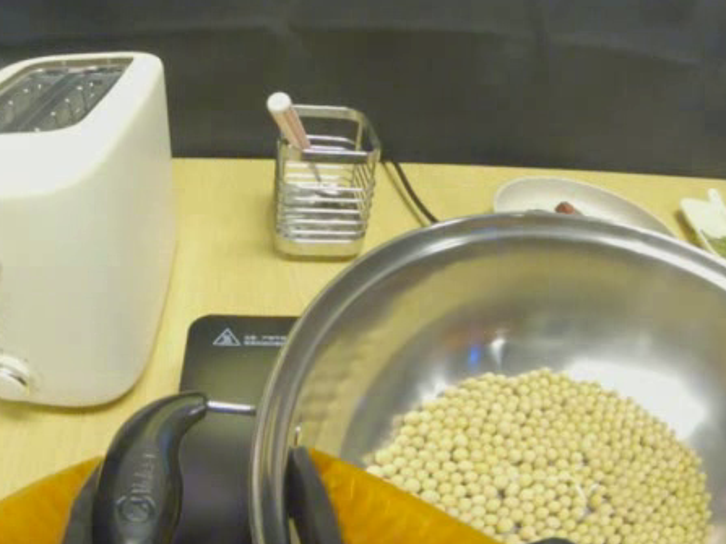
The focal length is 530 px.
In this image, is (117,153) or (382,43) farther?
(382,43)

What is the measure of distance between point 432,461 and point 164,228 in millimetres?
260

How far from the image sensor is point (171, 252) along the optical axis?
1.262 ft

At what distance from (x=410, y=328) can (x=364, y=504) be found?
0.122 metres

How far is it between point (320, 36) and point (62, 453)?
20.40 inches

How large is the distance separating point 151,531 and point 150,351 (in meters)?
0.225

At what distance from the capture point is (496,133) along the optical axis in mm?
666

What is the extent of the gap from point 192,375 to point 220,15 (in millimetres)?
436

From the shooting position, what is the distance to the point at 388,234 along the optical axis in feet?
1.605

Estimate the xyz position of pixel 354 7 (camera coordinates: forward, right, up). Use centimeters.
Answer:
(50.9, 0.8, 32.7)

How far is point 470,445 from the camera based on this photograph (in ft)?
0.717

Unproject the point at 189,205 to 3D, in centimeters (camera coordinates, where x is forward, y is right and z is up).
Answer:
(47.9, -16.8, 7.3)

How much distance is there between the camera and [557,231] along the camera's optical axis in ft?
0.809

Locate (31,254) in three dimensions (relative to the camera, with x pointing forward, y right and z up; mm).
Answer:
(180, -134, 6)

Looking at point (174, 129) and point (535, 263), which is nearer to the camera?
point (535, 263)

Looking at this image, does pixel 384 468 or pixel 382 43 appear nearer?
pixel 384 468

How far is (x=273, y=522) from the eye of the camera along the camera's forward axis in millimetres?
112

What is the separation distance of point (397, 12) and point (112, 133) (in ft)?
1.452

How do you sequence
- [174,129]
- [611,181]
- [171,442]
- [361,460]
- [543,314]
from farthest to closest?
[611,181]
[174,129]
[543,314]
[361,460]
[171,442]

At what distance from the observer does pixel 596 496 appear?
0.650 ft

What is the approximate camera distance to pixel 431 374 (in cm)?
24.2

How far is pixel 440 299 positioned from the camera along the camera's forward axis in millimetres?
235

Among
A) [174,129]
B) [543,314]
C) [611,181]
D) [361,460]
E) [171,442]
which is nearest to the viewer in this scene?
[171,442]
